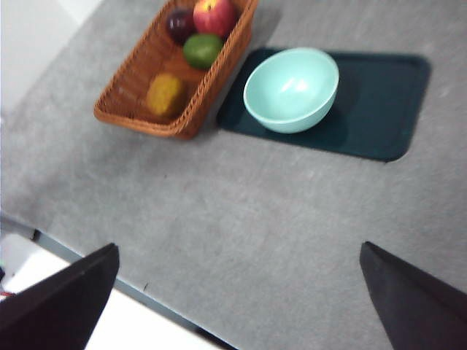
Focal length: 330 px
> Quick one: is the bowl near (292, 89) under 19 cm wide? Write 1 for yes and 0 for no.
1
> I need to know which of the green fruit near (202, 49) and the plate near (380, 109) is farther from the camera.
Probably the green fruit.
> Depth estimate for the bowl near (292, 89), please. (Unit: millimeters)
I'd say 460 mm.
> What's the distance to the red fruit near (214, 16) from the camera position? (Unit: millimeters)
I'd estimate 512 mm.
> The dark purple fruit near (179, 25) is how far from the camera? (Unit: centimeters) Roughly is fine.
The depth is 55 cm.
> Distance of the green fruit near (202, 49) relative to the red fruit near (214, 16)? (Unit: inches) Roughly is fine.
About 2 in.
